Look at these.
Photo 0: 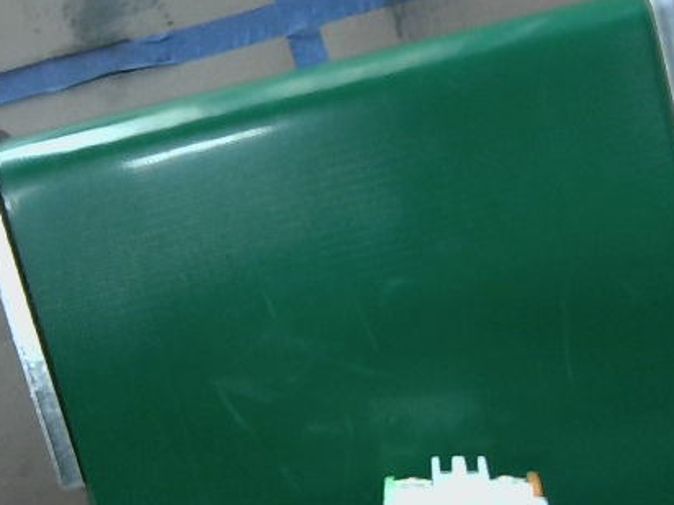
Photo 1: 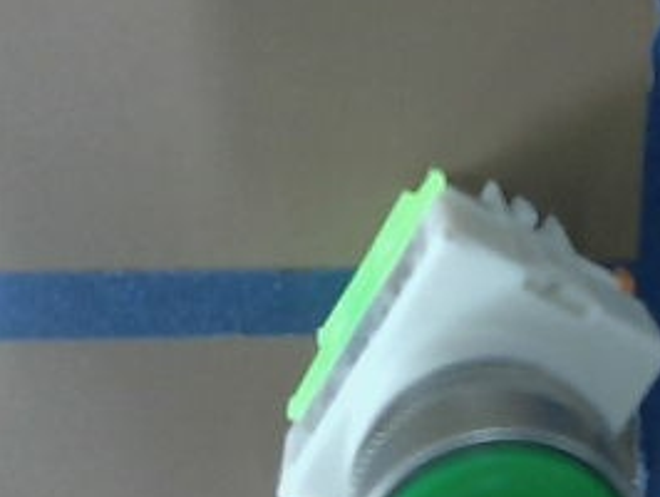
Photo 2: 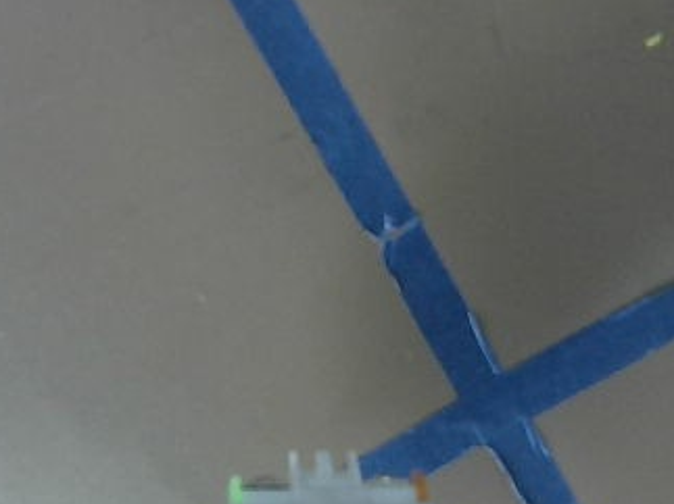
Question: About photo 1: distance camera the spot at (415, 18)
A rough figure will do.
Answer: about 15 cm

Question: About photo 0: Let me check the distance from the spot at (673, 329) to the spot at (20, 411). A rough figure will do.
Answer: about 20 cm

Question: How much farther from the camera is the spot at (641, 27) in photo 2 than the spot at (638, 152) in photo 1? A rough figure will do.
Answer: 7 cm

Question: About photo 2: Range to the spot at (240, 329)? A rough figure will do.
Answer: about 23 cm

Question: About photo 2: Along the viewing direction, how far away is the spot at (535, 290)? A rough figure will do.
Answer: about 24 cm

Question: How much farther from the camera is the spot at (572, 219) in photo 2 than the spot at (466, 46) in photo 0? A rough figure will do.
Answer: 6 cm

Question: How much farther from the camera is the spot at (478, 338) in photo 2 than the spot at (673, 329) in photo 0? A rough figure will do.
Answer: 7 cm

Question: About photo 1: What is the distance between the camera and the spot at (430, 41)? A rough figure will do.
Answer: about 15 cm

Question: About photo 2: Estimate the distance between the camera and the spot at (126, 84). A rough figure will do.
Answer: about 22 cm

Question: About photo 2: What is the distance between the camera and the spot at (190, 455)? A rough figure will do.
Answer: about 24 cm

